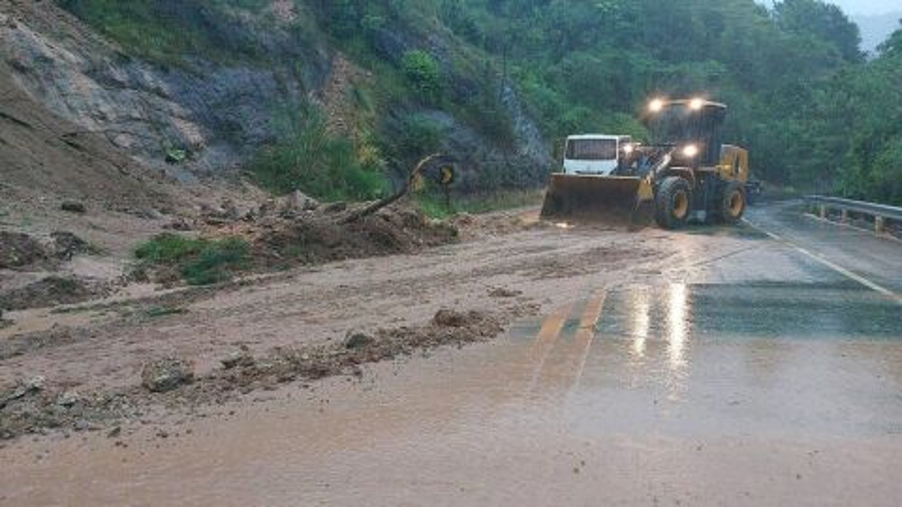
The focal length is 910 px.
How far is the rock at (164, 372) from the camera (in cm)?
666.0
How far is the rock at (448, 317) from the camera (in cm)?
896.1
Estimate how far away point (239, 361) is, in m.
7.164
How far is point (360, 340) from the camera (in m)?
7.930
